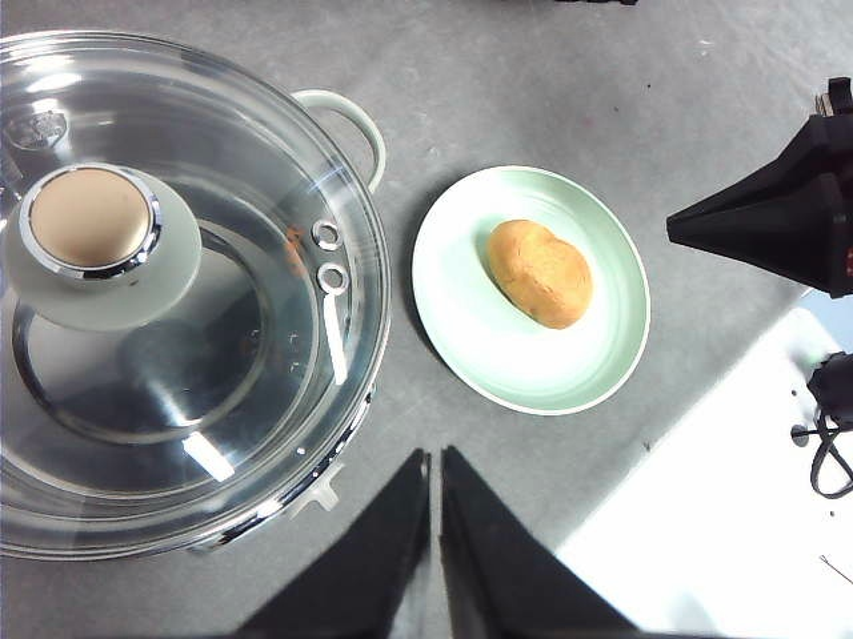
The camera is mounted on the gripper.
Input: Would making a life-size cutout of the potato at column 540, row 272 as large as the plate at column 535, row 369 really is require scaling it up?
Output: yes
Input: With a close-up lens at one fixed working distance, which of the plate at column 535, row 369 or the potato at column 540, row 272 would take less scanning to image completely?
Output: the potato
